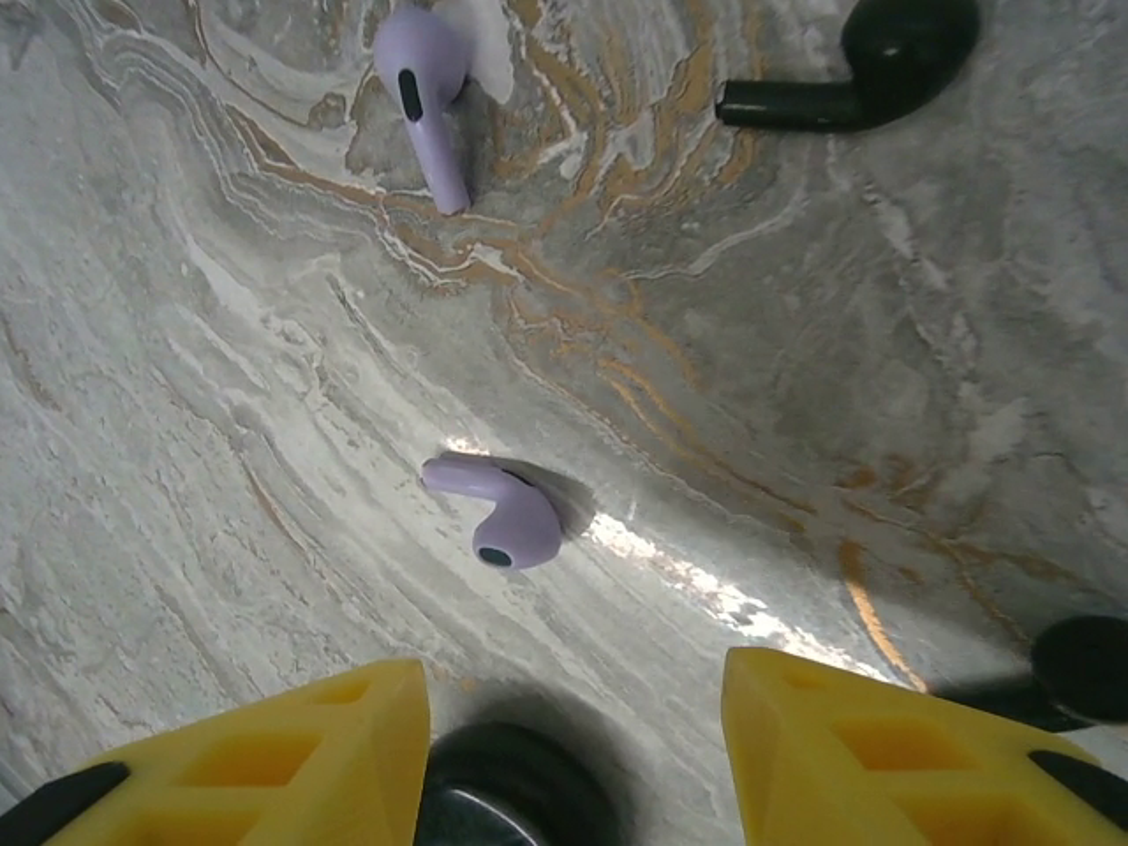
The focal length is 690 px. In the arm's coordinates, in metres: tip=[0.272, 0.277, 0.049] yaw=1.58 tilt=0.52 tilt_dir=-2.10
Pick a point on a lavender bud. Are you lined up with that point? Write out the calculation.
Lavender bud: pixel (499, 512)
Going straight down, the gripper lands at: (658, 587)
Gap right in the image ~ -0.027 m
Gap up in the image ~ 0.014 m
Image right, in the arm's axes = (cos(yaw), sin(yaw)) = (cos(1.58), sin(1.58)) = (-0.009, 1.000)
Image up, in the arm's axes = (-sin(yaw), cos(yaw)) = (-1.000, -0.009)
Move = gap right * image right + gap up * image up = -0.027 * (-0.009, 1.000) + 0.014 * (-1.000, -0.009) = (-0.014, -0.027) m
Target = tip + move = (0.272, 0.277) + (-0.014, -0.027) = (0.258, 0.250) m
Distance to move = sqrt((-0.014)**2 + (-0.027)**2) = 0.030 m
Lined up (within 0.02 m)? 0.030 >= 0.02, so no
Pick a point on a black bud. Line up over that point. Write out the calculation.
Black bud: pixel (864, 62)
Going straight down, the gripper lands at: (658, 587)
Gap right in the image ~ 0.031 m
Gap up in the image ~ 0.081 m
Image right, in the arm's axes = (cos(yaw), sin(yaw)) = (cos(1.58), sin(1.58)) = (-0.009, 1.000)
Image up, in the arm's axes = (-sin(yaw), cos(yaw)) = (-1.000, -0.009)
Move = gap right * image right + gap up * image up = 0.031 * (-0.009, 1.000) + 0.081 * (-1.000, -0.009) = (-0.081, 0.030) m
Target = tip + move = (0.272, 0.277) + (-0.081, 0.030) = (0.191, 0.307) m
Distance to move = sqrt((-0.081)**2 + 0.030**2) = 0.086 m
Lined up to begin with (within 0.02 m)? 0.086 >= 0.02, so no
